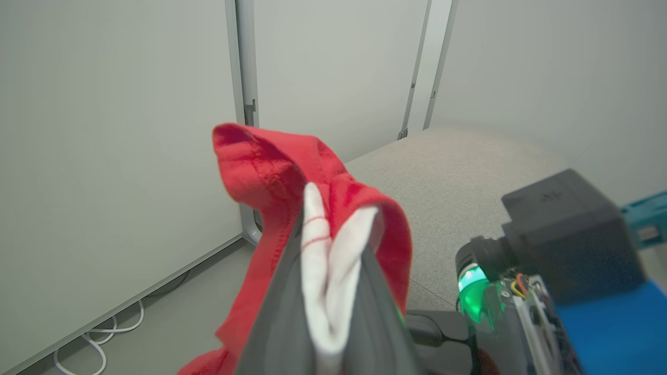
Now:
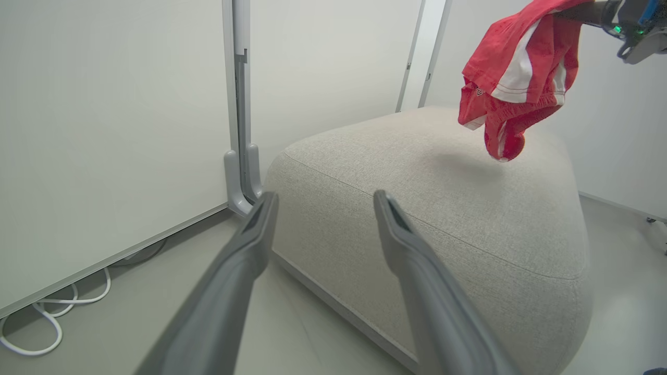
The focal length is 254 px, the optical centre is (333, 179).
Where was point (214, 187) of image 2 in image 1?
[228, 222]
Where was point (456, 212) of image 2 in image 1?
[435, 267]
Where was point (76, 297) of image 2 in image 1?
[115, 326]
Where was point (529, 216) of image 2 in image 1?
hidden
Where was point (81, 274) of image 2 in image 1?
[119, 307]
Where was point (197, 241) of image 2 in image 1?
[216, 270]
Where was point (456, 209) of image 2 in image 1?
[435, 264]
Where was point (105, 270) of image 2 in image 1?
[139, 301]
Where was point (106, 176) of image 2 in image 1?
[138, 225]
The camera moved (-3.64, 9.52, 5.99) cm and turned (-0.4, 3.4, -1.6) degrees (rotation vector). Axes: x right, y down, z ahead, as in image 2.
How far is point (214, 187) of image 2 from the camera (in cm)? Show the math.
Match in image 1: (228, 222)
Lens distortion: small
Without the rotation = (228, 222) rotated by (0.4, -3.4, 1.6) degrees = (209, 218)
Parallax in y = 218 - 187 = 31 px
Pixels from centre = 218 - 179 = 39 px
Depth = (focal length · move down - pixels from centre · move ahead) / parallax = (254 · 9.52 - 39 · 5.99) / 31 = (2418.08 - 233.61) / 31 = 2184.47 / 31 = 70.5 cm
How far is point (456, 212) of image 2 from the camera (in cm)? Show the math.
Match in image 1: (435, 267)
Lens distortion: small
Without the rotation = (435, 267) rotated by (0.4, -3.4, 1.6) degrees = (415, 266)
Parallax in y = 266 - 212 = 54 px
Pixels from centre = 266 - 179 = 87 px
Depth = (focal length · move down - pixels from centre · move ahead) / parallax = (254 · 9.52 - 87 · 5.99) / 54 = (2418.08 - 521.13) / 54 = 1896.95 / 54 = 35.1 cm
